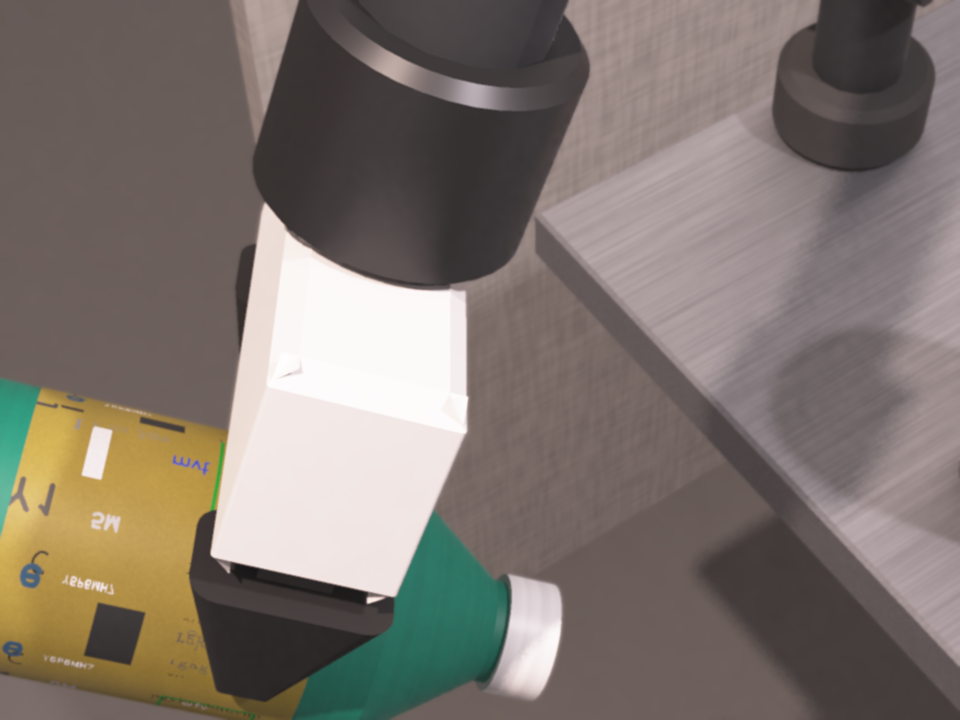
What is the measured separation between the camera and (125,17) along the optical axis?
2107mm

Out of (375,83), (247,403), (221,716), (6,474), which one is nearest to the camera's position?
(375,83)

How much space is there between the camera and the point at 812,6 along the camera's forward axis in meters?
1.28

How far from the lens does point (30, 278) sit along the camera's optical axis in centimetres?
186.2

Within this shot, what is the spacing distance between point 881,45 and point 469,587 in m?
0.41

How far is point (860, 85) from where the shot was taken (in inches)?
30.52

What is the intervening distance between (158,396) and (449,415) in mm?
1460

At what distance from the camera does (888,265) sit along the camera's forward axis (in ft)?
2.51

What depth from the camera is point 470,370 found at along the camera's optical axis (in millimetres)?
1339

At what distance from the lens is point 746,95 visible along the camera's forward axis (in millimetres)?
1305

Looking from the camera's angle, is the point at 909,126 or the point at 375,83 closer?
the point at 375,83

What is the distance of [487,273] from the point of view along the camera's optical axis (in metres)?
0.36

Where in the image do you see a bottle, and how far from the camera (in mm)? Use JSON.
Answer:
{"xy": [131, 599], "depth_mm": 406}

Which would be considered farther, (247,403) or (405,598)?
(405,598)

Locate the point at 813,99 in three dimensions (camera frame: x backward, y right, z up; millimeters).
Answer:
(-779, 144, 112)

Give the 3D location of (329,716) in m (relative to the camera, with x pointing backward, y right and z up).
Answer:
(-0.426, -0.035, -0.084)

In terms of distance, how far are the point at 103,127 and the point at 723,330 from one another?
1.37 meters

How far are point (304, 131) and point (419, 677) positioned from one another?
14.9 cm
